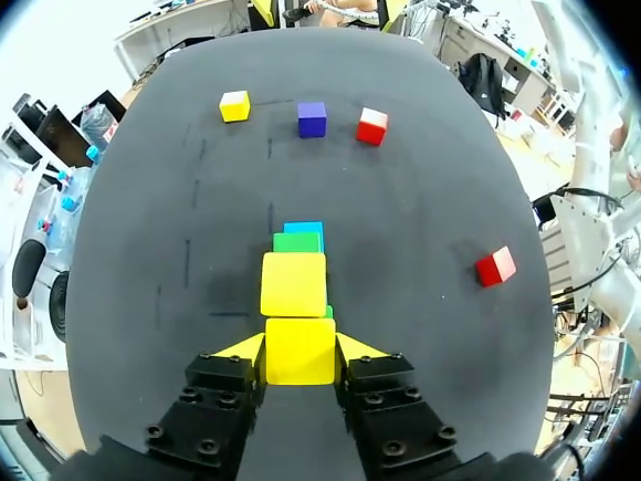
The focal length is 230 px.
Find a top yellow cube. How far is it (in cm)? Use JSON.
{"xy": [294, 284], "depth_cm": 10.6}
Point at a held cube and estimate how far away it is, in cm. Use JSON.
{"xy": [300, 351], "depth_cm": 9.8}
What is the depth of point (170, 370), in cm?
17.3
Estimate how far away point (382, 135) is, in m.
0.226
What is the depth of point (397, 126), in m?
0.256
